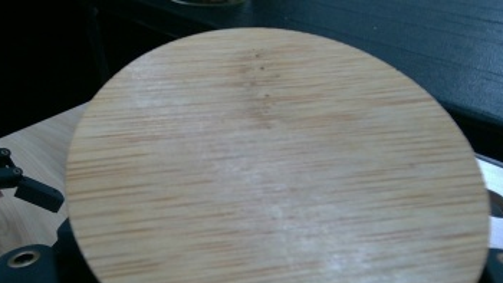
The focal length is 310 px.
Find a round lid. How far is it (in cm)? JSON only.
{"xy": [279, 194], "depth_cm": 6.5}
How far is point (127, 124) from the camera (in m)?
0.073
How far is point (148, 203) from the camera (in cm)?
6.3
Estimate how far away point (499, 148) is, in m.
0.114
